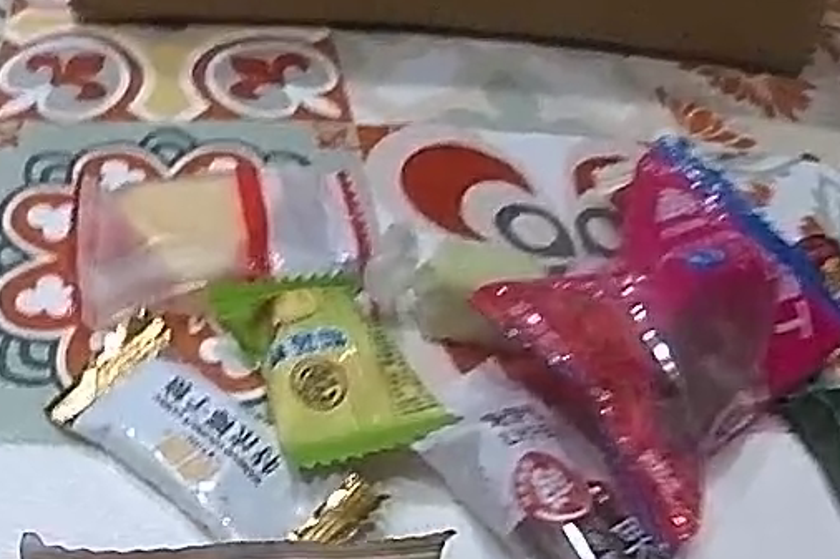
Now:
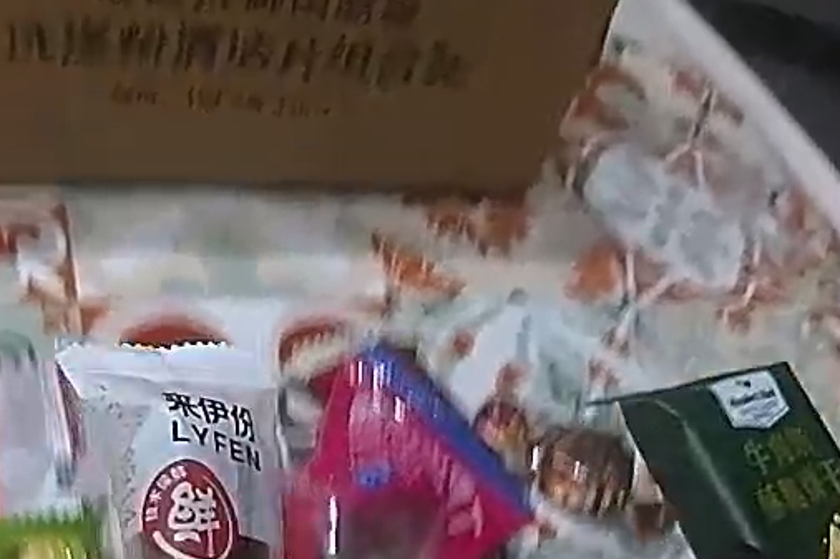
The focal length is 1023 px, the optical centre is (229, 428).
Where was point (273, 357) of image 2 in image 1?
[568, 179]
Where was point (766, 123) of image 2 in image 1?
out of view
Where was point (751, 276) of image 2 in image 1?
out of view
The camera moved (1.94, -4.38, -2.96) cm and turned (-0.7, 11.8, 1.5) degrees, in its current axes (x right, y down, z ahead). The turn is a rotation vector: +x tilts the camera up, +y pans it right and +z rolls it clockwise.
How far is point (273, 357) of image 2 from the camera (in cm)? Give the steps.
Same point in image 1: (568, 179)
Lens distortion: too large to triangulate
Depth by eye: about 27.3 cm
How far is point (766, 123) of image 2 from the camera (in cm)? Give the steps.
Same point in image 1: out of view, so can't triangulate
Depth by eye: about 43.6 cm
